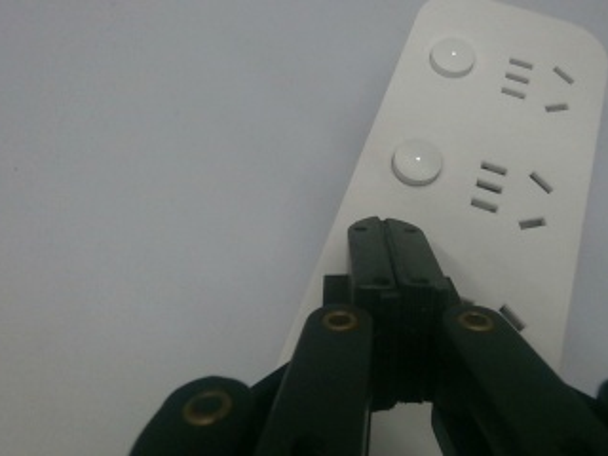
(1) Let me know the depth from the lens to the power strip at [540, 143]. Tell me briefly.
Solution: It's about 122 mm away.
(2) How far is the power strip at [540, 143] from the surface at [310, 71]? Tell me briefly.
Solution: ~97 mm
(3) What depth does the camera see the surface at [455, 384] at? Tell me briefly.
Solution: It's roughly 61 mm from the lens.
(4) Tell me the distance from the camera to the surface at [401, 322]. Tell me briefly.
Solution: Roughly 71 mm from the viewpoint.
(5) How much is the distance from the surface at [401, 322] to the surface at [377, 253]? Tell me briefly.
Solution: Looks like 16 mm.
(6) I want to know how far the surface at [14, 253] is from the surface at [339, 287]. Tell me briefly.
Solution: Around 126 mm.
